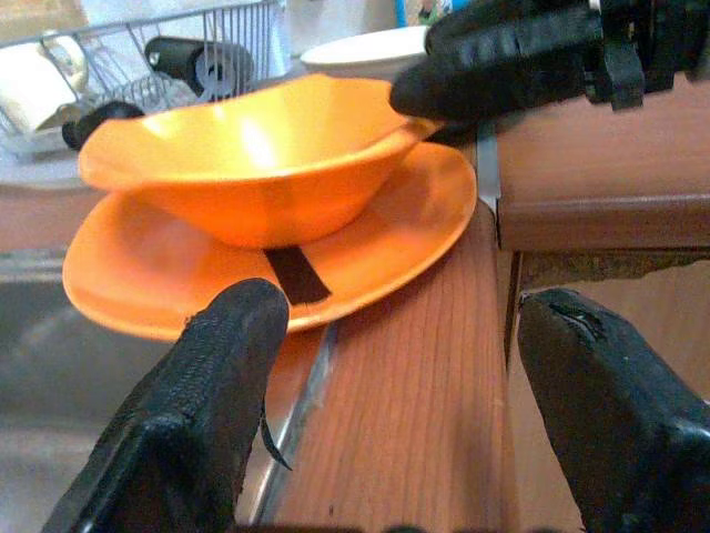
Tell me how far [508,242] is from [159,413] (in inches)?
10.05

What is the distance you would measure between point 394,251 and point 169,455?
0.548ft

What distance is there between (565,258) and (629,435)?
25.2cm

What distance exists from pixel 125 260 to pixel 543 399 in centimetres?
20.8

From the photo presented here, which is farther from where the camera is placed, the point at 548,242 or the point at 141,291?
the point at 548,242

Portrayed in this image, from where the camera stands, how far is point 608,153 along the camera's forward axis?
1.002ft

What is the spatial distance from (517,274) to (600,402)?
25.4 centimetres

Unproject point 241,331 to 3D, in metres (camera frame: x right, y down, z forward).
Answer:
(-0.019, 0.011, 0.074)

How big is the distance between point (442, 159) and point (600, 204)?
0.097 metres

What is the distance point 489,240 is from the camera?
23.6 cm

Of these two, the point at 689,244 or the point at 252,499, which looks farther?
the point at 689,244

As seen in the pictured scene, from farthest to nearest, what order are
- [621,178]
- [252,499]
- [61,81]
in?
[61,81] → [621,178] → [252,499]

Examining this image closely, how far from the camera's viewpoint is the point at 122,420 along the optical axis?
0.059 m

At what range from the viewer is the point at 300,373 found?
0.169m

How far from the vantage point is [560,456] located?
8.1 cm

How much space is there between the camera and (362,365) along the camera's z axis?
0.563 feet

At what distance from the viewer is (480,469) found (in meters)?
0.132

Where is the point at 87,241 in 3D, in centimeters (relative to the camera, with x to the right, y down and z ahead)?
(-14.5, -1.3, 23.9)

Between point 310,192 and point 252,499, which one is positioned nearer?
point 252,499

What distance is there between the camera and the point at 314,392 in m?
0.164

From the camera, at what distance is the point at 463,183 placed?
0.832ft

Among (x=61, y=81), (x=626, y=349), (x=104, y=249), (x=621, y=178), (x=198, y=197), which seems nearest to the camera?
(x=626, y=349)

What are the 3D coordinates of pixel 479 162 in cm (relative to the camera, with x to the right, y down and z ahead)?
(8.7, -7.4, 32.0)
